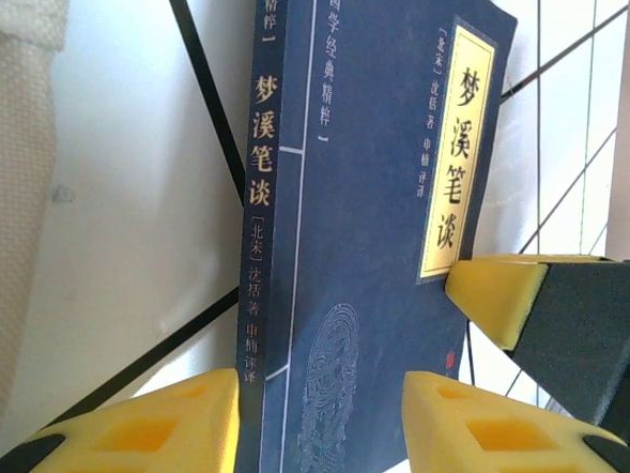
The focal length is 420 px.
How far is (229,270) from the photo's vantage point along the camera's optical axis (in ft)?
0.354

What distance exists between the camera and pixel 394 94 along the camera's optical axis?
0.121 metres

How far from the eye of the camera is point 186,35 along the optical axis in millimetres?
89

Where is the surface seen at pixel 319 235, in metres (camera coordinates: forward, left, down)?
(0.107, -0.001, 0.000)

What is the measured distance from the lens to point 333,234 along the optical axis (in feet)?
0.364

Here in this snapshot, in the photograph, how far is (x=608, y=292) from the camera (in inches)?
5.40

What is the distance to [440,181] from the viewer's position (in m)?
0.154

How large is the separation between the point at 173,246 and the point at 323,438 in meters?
0.071

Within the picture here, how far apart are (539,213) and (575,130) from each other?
7.6 centimetres

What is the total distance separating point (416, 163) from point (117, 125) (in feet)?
0.299

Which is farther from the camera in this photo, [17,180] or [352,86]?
[352,86]

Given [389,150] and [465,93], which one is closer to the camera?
[389,150]

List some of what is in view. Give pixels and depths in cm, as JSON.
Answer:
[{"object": "book", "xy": [351, 245], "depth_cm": 11.8}]

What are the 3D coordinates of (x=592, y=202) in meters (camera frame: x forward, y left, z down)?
(0.363, -0.241, -0.029)

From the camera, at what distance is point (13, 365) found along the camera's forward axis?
77 mm

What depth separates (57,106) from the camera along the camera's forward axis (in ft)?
0.246

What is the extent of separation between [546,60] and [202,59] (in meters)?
0.216

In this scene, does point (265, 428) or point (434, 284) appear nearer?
point (265, 428)
